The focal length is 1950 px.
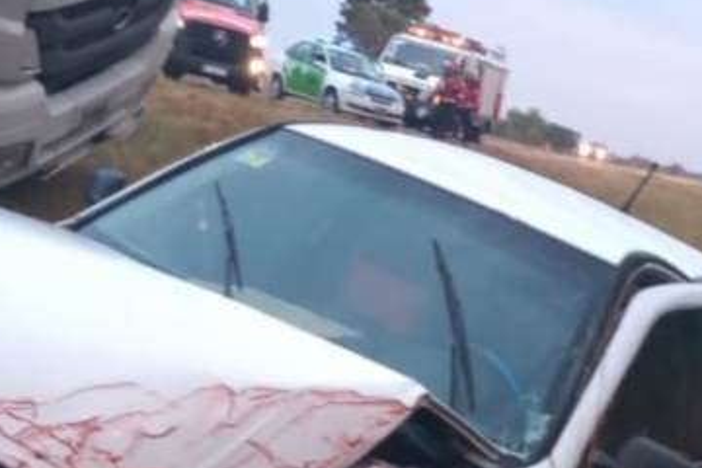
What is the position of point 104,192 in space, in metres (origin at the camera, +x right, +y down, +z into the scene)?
(-0.84, -0.14, 6.65)

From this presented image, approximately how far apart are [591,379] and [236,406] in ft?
4.47

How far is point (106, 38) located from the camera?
11.1m

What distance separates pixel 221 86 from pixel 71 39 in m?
20.6

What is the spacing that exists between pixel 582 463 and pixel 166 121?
468 inches

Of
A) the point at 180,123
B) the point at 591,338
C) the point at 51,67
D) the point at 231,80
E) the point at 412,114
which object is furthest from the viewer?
the point at 412,114

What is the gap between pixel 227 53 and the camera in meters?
30.2

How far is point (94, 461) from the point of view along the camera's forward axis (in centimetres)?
420

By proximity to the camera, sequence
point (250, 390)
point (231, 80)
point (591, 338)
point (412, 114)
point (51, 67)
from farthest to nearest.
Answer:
point (412, 114), point (231, 80), point (51, 67), point (591, 338), point (250, 390)

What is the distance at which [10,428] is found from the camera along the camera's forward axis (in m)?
4.26

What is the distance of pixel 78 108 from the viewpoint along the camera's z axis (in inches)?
434

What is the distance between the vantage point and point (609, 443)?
5.39m

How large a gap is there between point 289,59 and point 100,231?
3387 cm

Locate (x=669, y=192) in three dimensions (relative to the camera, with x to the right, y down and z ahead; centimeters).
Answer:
(513, -67, 3130)

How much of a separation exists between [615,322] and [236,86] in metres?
25.6

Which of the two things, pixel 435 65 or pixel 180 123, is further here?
pixel 435 65

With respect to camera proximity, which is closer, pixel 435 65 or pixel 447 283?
pixel 447 283

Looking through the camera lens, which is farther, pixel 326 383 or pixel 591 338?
pixel 591 338

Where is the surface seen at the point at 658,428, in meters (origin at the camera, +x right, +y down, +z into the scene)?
(0.91, 0.58, 5.80)

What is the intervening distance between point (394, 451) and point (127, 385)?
0.80m

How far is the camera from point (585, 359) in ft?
17.7

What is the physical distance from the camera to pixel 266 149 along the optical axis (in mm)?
6460

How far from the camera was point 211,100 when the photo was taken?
23.5 metres
